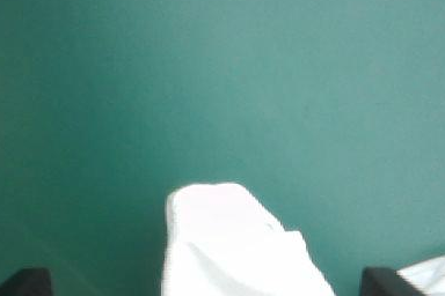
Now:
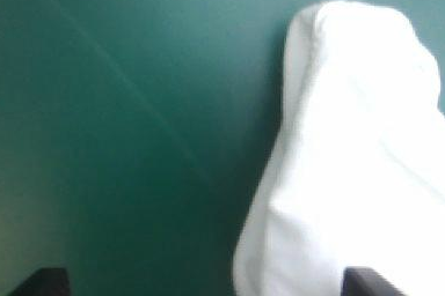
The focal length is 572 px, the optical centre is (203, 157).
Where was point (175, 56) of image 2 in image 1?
[98, 234]
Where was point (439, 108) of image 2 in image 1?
[321, 246]
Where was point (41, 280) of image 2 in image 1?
on the gripper
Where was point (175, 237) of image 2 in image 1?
out of view
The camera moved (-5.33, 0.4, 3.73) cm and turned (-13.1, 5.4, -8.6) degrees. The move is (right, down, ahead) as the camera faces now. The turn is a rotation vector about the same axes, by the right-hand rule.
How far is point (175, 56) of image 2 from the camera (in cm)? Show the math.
Same point in image 1: (98, 234)
Lens distortion: small
Corrected for the turn = (98, 234) rotated by (13.1, -5.4, 8.6) degrees = (41, 82)
Shift in x = 41 − 175 = -134 px
Pixels from centre = 41 − 203 = -162 px
Depth = (focal length × move right − pixels from centre × move ahead) ÷ shift = (572 × (-5.33) − (-162) × 3.73) ÷ (-134) = (-3048.76 − (-604.26)) ÷ (-134) = -2444.5 ÷ (-134) = 18.2 cm
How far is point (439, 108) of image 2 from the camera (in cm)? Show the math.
Same point in image 1: (321, 246)
Lens distortion: small
Corrected for the turn = (321, 246) rotated by (13.1, -5.4, 8.6) degrees = (260, 127)
Shift in x = 260 − 439 = -179 px
Pixels from centre = 260 − 203 = 57 px
Depth = (focal length × move right − pixels from centre × move ahead) ÷ shift = (572 × (-5.33) − 57 × 3.73) ÷ (-179) = (-3048.76 − 212.61) ÷ (-179) = -3261.37 ÷ (-179) = 18.2 cm
